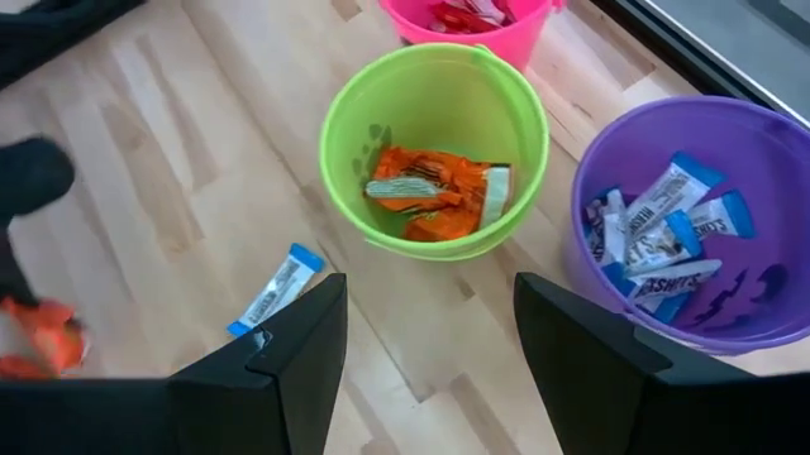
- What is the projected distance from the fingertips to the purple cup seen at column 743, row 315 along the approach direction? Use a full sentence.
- Depth-wise, along the approach, the purple cup seen at column 743, row 315 lies in front of the fingers by 4.7 inches.
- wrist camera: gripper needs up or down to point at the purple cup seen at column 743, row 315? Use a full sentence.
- Per the wrist feed, pointing the jaws at the purple cup seen at column 743, row 315 needs a move down.
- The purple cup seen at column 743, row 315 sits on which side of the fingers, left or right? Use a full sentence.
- To center on the purple cup seen at column 743, row 315, the arm must translate right.
